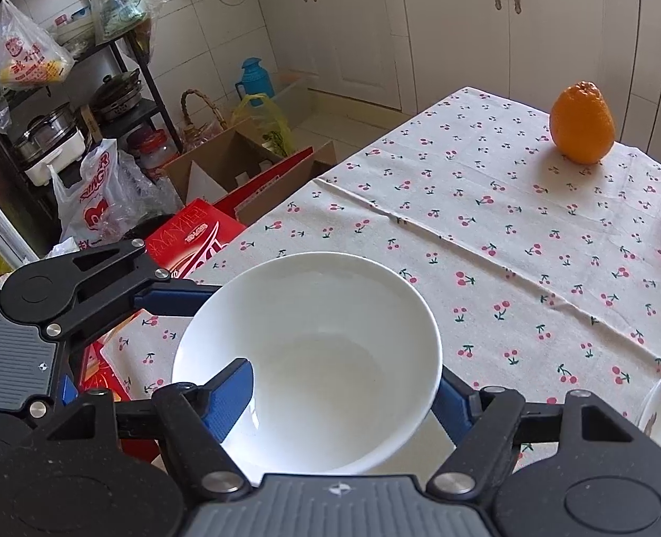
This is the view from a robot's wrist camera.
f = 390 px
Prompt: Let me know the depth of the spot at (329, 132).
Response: 65.5 in.

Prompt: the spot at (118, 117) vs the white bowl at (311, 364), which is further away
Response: The spot at (118, 117).

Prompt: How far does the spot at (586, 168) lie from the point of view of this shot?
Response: 14.7 in.

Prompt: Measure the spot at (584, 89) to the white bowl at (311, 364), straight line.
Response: 15.8 in.

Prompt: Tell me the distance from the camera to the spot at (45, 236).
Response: 45.4 in.

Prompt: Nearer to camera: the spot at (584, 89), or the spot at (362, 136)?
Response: The spot at (584, 89).

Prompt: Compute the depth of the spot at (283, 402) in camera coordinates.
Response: 6.3 in.

